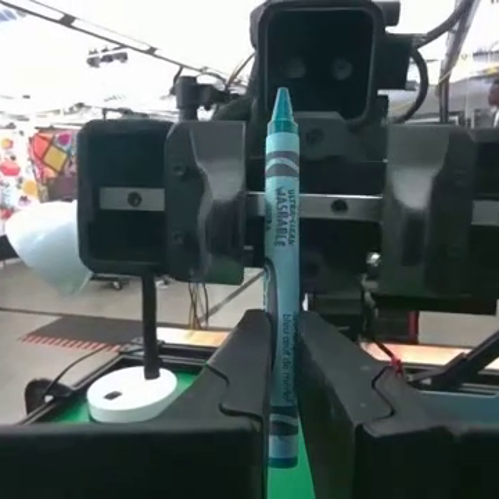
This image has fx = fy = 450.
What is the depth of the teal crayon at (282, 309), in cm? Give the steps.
Real size: about 9.4 cm
Edge pixels: (282, 88), (282, 467)
Size in pixels = 467 - 88 = 379 px
Distance from the camera = focal length * real size / size in pixels = 450 * 9.4 / 379 = 11.2 cm
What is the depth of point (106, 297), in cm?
405.4
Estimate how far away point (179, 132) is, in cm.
15.6
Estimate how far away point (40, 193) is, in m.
5.30
